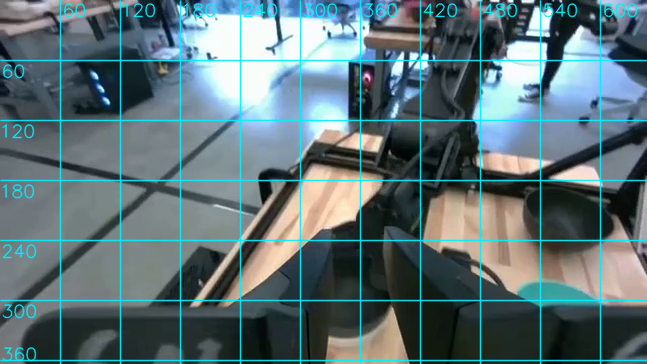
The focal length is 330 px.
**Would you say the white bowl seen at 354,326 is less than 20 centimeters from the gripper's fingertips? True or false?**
false

